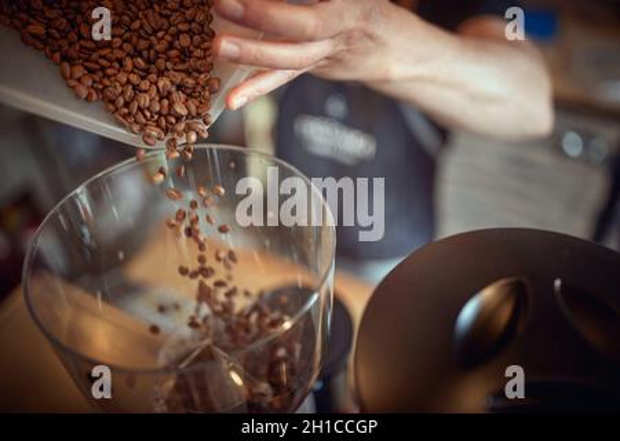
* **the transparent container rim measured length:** 7.0 in
